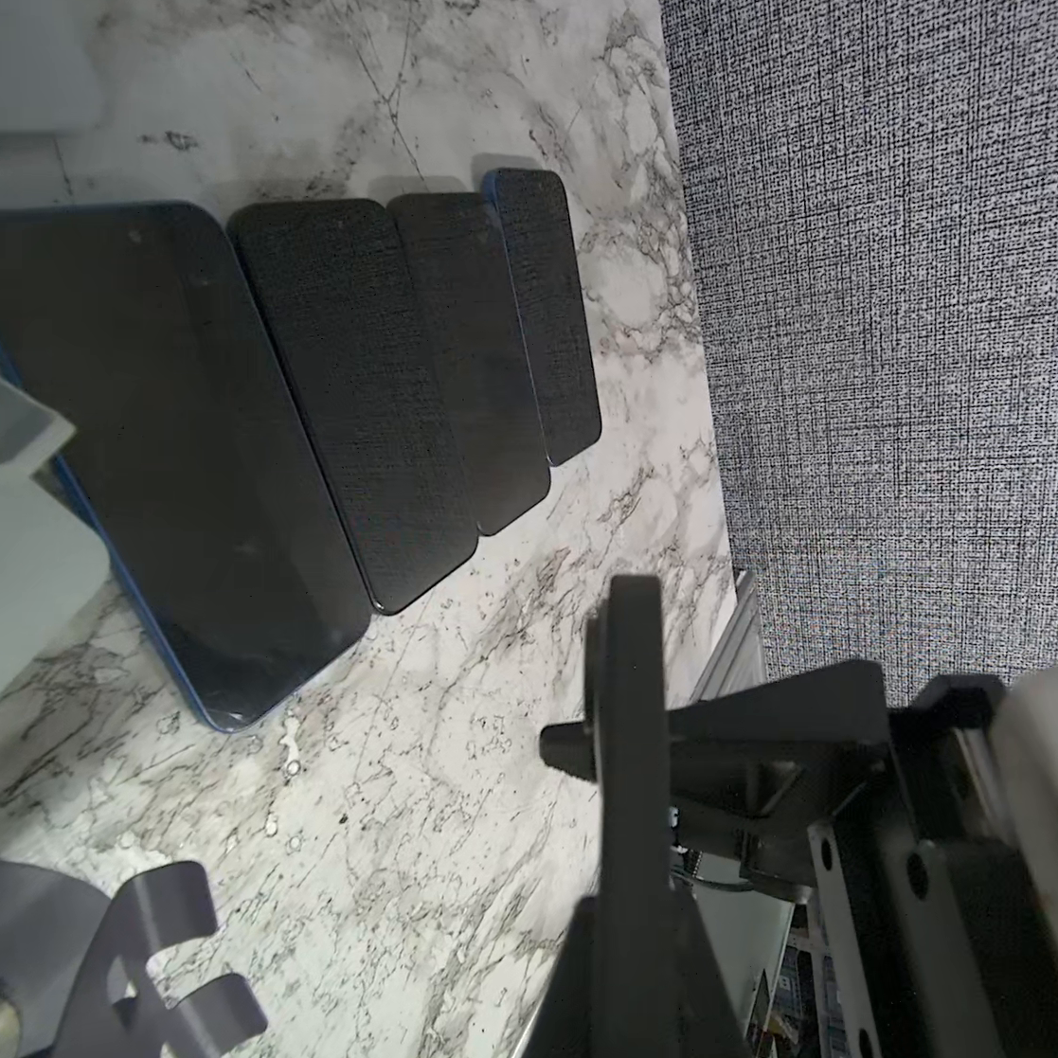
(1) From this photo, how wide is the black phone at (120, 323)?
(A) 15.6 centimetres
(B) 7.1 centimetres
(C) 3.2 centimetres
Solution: (B) 7.1 centimetres
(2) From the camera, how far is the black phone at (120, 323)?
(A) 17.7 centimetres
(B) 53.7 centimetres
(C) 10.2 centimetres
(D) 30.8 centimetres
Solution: (A) 17.7 centimetres
